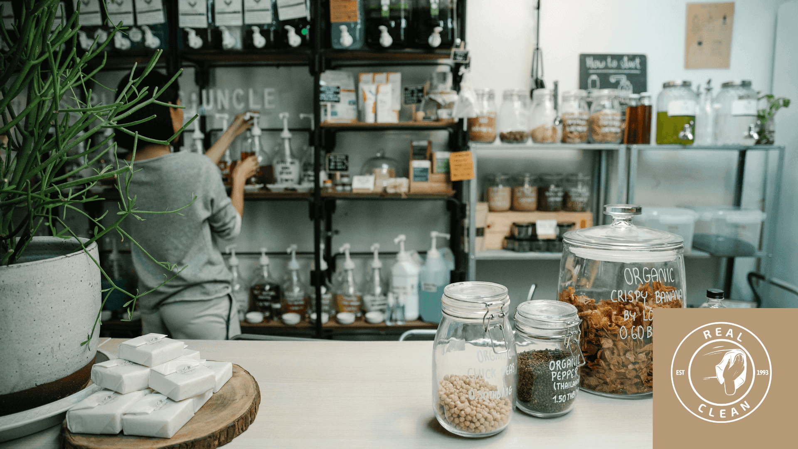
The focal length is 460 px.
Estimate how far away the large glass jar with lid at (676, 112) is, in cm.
228.1
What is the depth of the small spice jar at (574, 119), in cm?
224.8
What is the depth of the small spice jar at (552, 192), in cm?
240.6
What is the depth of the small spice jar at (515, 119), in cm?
229.7
